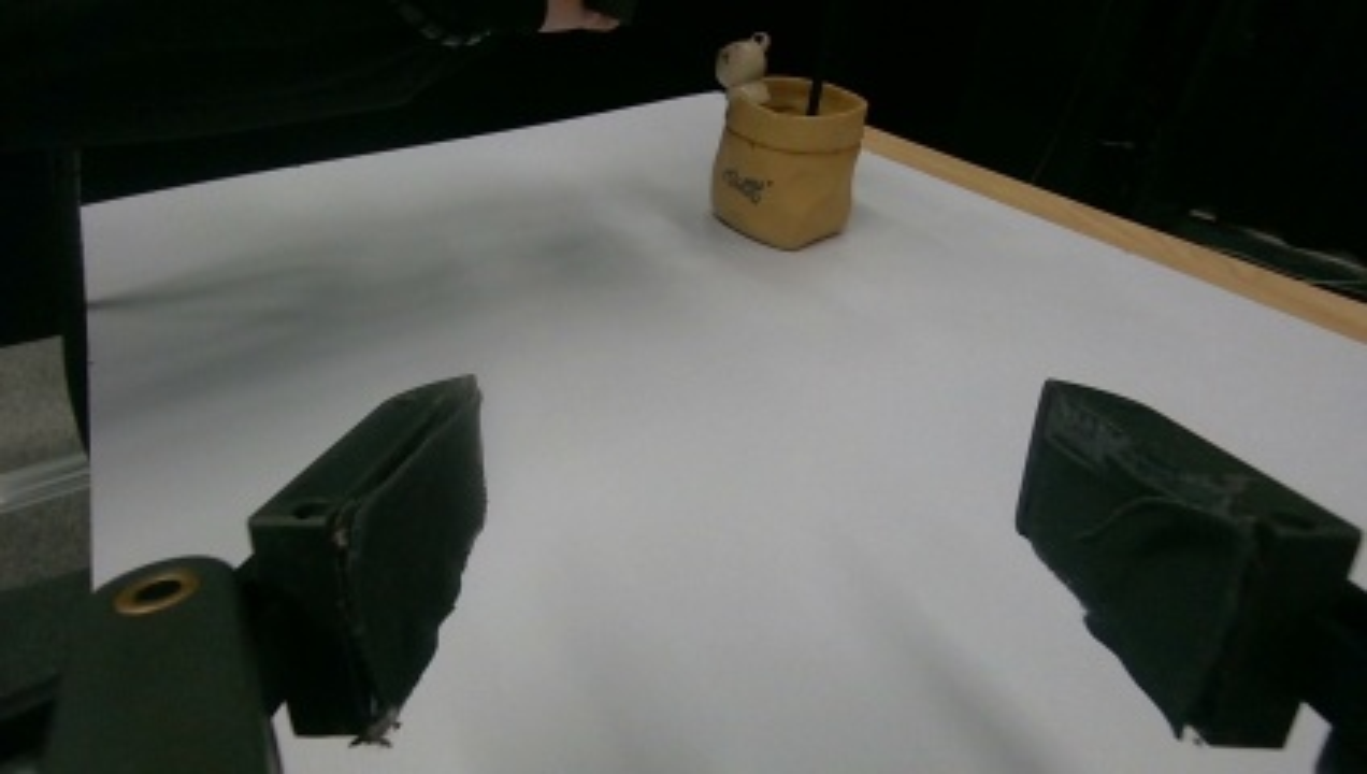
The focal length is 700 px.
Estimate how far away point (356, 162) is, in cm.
50.3
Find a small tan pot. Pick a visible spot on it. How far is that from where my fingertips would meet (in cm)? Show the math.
Where the fingertips would meet: pixel (737, 427), depth ≈ 11.2 cm
Small tan pot: pixel (788, 159), depth ≈ 37.2 cm
Forward = object depth - fingertip depth = 37.2 - 11.2 = 26.0 cm
Right of the fingertips ≈ 4.7 cm
Down from the fingertips ≈ -12.7 cm
Straight-line distance = √(forward² + right² + down²) = √(26.0² + 4.7² + (-12.7)²) = 29.3 cm
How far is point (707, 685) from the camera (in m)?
0.193
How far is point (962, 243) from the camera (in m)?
0.415
